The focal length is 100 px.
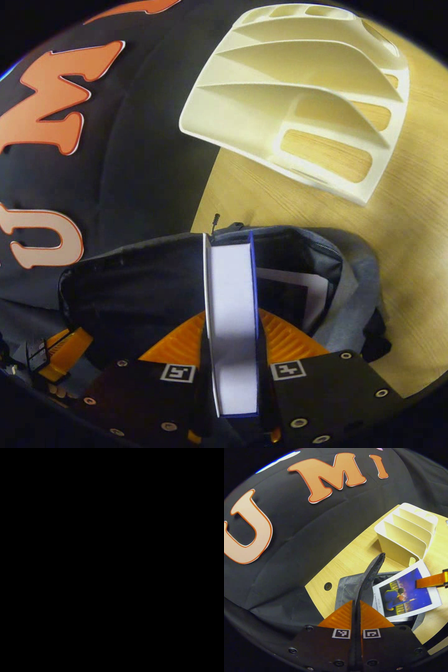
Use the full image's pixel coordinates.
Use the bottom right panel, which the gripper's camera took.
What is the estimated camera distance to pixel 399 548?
0.354 m

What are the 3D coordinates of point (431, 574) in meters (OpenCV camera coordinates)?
(0.466, 0.080, 0.318)

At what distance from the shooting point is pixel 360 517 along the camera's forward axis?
58.4 cm

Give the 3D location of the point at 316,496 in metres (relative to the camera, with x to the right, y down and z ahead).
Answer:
(-0.104, -0.315, 0.350)

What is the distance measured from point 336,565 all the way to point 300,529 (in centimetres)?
34.8

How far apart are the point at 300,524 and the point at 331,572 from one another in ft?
1.249

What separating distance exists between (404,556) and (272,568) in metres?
0.647

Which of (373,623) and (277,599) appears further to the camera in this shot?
(277,599)

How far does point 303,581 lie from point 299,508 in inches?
20.11

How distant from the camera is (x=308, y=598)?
68.6 cm

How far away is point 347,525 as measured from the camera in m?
0.572

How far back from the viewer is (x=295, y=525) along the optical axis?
1.305 feet

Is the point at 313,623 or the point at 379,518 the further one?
the point at 379,518

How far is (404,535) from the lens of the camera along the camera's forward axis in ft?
1.237

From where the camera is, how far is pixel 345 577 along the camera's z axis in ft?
1.762

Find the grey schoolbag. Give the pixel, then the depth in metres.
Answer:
[345,588], 0.495 metres

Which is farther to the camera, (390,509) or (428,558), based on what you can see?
(390,509)

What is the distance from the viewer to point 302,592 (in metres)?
0.693
